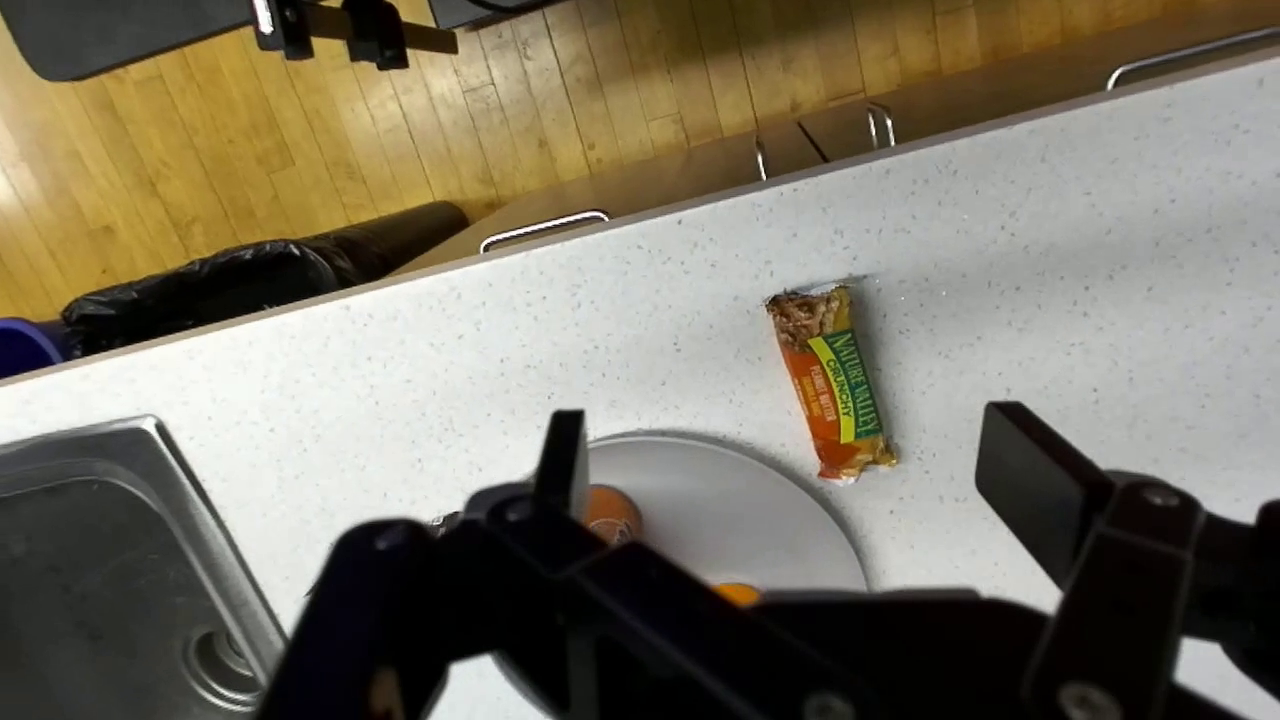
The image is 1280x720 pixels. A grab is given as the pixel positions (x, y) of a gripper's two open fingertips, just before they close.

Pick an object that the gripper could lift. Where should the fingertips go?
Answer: [[779, 395], [884, 367]]

